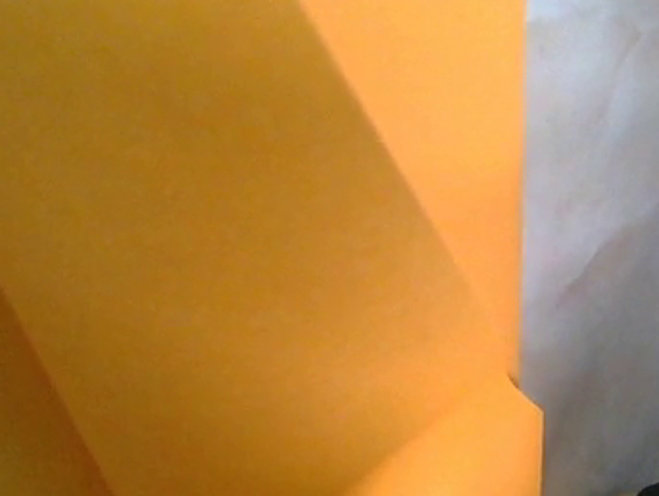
The spot at (244, 396) or the spot at (492, 491): which one is nearer the camera?
Answer: the spot at (244, 396)
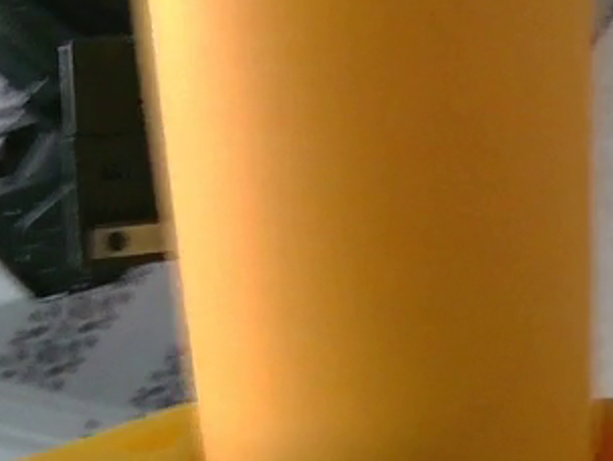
The spot at (9, 102) or the spot at (573, 221): which one is nearer the camera?
Answer: the spot at (573, 221)
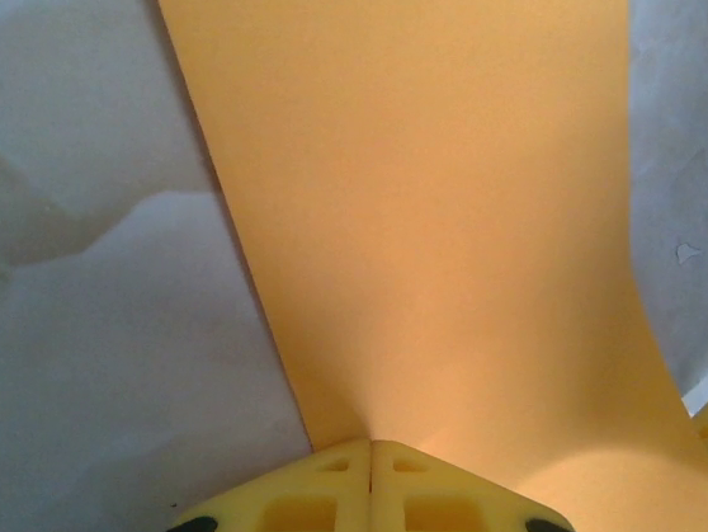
The spot at (476, 121) or the spot at (635, 32): which one is nearer the camera?
Answer: the spot at (476, 121)
